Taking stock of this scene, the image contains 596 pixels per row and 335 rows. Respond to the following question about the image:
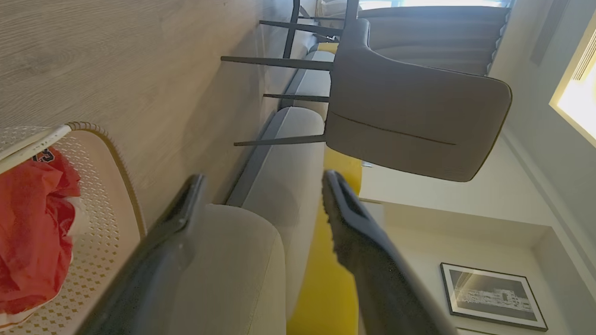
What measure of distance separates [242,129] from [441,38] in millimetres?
3164

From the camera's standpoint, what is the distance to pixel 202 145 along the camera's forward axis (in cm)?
97.0

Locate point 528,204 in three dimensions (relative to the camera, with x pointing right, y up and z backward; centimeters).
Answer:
(206.2, -32.3, -276.7)

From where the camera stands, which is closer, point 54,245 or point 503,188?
point 54,245

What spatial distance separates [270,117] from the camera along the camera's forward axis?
1767 millimetres

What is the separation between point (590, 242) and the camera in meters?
2.506

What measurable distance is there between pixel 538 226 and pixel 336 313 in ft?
7.008

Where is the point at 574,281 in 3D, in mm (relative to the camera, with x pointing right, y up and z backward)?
(2027, -839, -2276)

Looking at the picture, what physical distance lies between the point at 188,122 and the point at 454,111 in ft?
2.679

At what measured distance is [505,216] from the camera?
2.612m

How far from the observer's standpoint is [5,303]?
34.8 centimetres

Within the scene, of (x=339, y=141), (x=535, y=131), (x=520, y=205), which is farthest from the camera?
(x=535, y=131)

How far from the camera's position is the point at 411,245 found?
2.695 metres

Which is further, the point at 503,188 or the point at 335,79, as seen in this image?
the point at 503,188

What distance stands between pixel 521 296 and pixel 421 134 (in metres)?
2.215

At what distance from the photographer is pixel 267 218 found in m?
1.106

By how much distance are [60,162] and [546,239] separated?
3.355 meters

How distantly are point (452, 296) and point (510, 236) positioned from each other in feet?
2.759

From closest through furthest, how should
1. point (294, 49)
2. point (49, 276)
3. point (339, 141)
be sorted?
point (49, 276) < point (339, 141) < point (294, 49)

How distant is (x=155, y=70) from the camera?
67.1 centimetres

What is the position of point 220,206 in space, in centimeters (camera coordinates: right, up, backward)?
(-21.5, -10.7, -79.4)

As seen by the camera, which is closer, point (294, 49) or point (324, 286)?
point (324, 286)

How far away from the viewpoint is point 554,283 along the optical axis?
2463 millimetres
